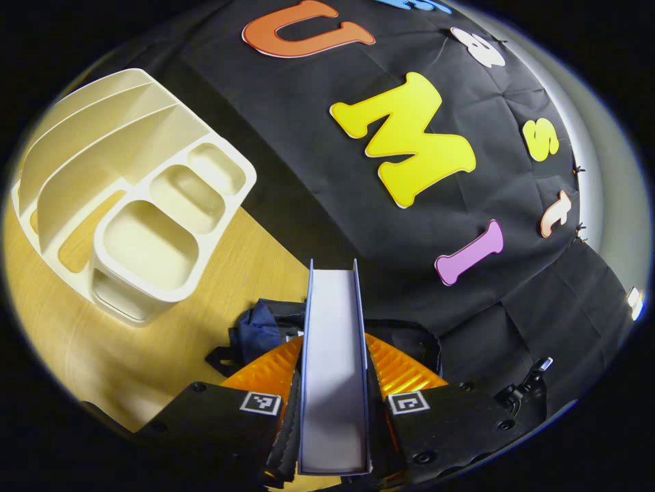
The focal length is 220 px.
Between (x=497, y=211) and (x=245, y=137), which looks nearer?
(x=245, y=137)

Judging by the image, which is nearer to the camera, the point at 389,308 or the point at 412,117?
the point at 412,117

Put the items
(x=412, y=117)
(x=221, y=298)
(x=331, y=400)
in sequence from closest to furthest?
(x=331, y=400) → (x=221, y=298) → (x=412, y=117)

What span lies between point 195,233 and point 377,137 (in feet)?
1.500

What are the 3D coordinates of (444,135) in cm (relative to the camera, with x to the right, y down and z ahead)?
(30.0, -32.6, 43.1)

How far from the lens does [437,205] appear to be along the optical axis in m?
0.551

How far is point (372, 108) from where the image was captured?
40.3 cm

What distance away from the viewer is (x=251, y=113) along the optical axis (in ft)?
1.260

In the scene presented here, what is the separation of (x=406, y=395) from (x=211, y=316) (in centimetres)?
32.3

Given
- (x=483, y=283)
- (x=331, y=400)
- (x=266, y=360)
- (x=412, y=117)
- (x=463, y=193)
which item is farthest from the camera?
(x=483, y=283)

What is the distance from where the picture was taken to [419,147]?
1.503 ft

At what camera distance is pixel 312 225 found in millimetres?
576

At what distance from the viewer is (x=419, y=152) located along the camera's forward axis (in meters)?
0.464

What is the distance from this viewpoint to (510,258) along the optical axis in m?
0.580

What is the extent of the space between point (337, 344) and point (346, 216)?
1.576ft

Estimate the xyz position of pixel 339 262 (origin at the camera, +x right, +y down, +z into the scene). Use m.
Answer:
(0.036, 0.058, 0.656)

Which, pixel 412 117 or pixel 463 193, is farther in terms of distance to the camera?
pixel 463 193

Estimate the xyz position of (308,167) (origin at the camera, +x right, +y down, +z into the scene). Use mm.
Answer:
(-45, -210, 480)

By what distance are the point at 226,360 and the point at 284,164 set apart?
18.31 inches

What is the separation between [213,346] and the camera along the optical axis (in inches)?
10.25

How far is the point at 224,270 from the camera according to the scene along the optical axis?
1.229ft

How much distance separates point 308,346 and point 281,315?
0.288 m

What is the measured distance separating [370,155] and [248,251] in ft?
1.268
